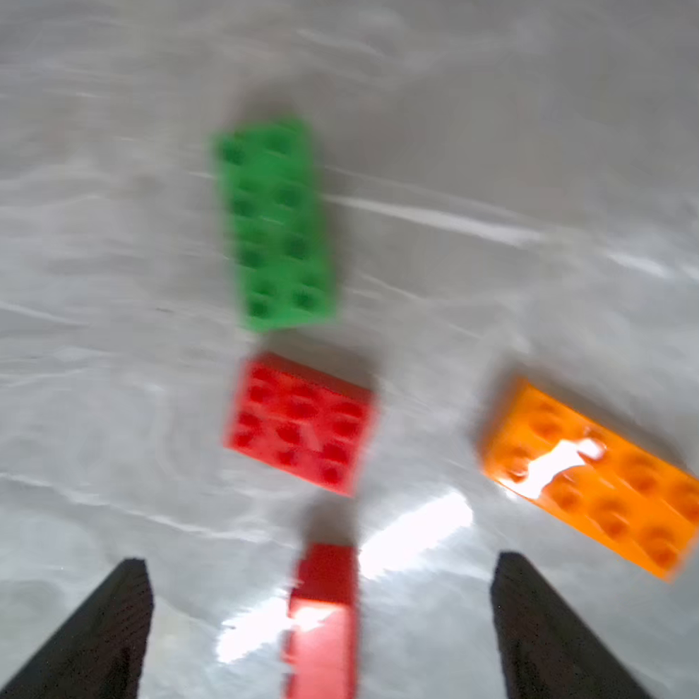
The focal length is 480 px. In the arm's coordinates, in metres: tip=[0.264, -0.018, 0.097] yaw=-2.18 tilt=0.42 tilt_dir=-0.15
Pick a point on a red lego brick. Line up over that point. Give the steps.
Red lego brick: pixel (301, 415)
Going straight down, the gripper lands at: (353, 452)
Gap right in the picture ≈ -0.018 m
Gap up in the picture ≈ 0.012 m
Picture right, in the arm's axes = (cos(yaw), sin(yaw)) = (cos(-2.18), sin(-2.18)) = (-0.572, -0.820)
Picture up, in the arm's axes = (-sin(yaw), cos(yaw)) = (0.820, -0.572)
Move = gap right × picture right + gap up × picture up = -0.018 × (-0.572, -0.820) + 0.012 × (0.820, -0.572) = (0.020, 0.008) m
New position = tip + move = (0.264, -0.018) + (0.020, 0.008) = (0.284, -0.010) m
Distance to move = √(0.020² + 0.008²) = 0.022 m
Lined up before moving (within 0.02 m)? 0.022 ≥ 0.02, so no
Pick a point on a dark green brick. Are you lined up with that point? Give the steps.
Dark green brick: pixel (264, 156)
Going straight down, the gripper lands at: (353, 452)
Gap right in the picture ≈ -0.031 m
Gap up in the picture ≈ 0.093 m
Picture right, in the arm's axes = (cos(yaw), sin(yaw)) = (cos(-2.18), sin(-2.18)) = (-0.572, -0.820)
Picture up, in the arm's axes = (-sin(yaw), cos(yaw)) = (0.820, -0.572)
Move = gap right × picture right + gap up × picture up = -0.031 × (-0.572, -0.820) + 0.093 × (0.820, -0.572) = (0.094, -0.028) m
New position = tip + move = (0.264, -0.018) + (0.094, -0.028) = (0.358, -0.046) m
Distance to move = √(0.094² + (-0.028)²) = 0.098 m
Lined up (within 0.02 m)? 0.098 ≥ 0.02, so no
